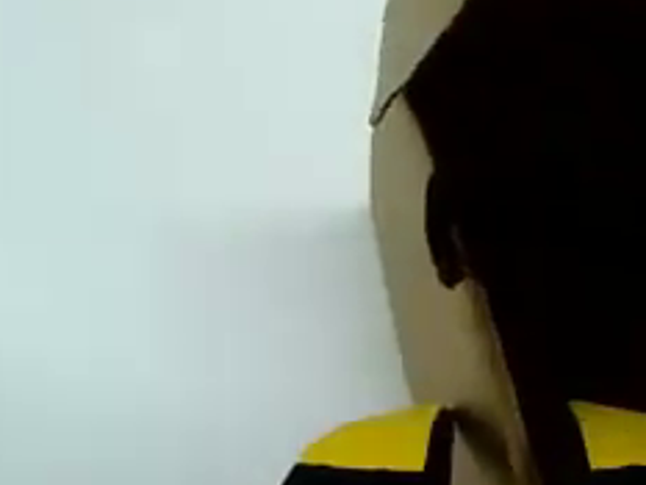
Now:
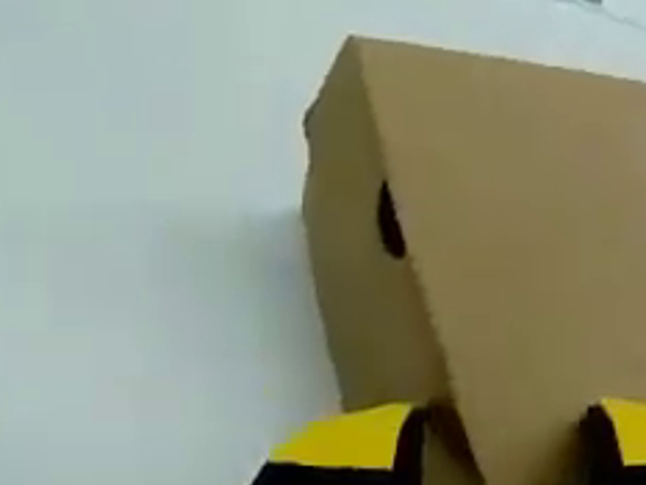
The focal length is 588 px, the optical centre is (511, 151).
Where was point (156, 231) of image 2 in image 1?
[228, 229]
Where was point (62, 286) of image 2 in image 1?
[130, 293]
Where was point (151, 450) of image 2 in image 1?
[217, 459]
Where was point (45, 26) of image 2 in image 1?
[113, 31]
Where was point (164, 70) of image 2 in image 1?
[237, 62]
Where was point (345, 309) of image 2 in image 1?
[416, 308]
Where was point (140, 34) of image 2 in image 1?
[210, 28]
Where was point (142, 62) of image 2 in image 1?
[214, 56]
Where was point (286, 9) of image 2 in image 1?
out of view
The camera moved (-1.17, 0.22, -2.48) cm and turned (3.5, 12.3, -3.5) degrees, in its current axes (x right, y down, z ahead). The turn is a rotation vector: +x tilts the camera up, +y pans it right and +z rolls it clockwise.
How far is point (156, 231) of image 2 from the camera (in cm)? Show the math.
Match in image 1: (228, 229)
Lens distortion: too large to triangulate
Depth ≈ 20.0 cm
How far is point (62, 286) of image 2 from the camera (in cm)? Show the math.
Match in image 1: (130, 293)
Lens distortion: too large to triangulate
Depth ≈ 16.3 cm
